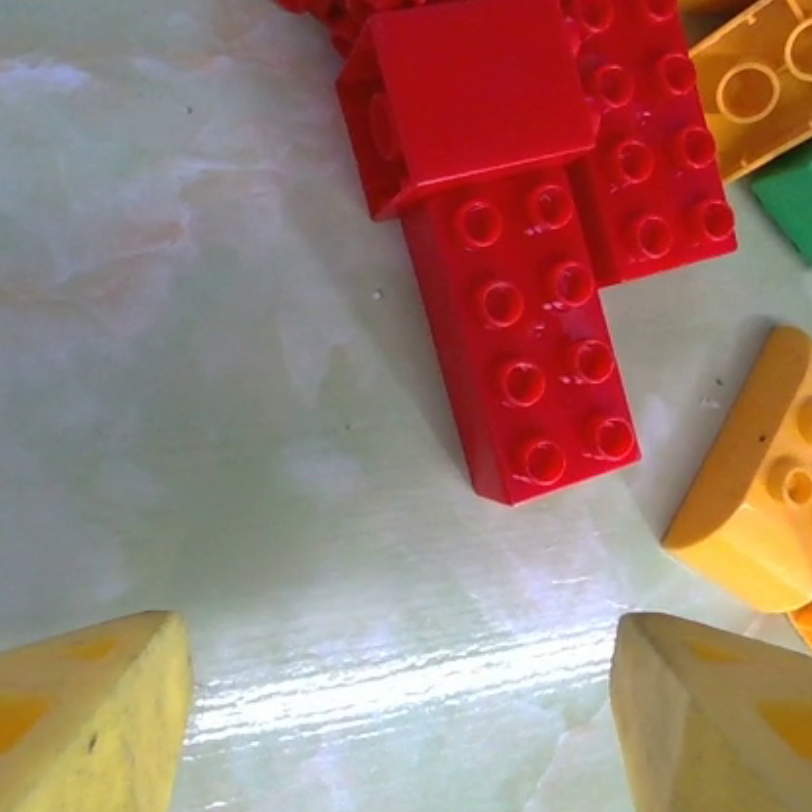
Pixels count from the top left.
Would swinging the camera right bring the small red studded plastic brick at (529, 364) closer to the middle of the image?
yes

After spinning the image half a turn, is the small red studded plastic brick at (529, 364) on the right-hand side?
no

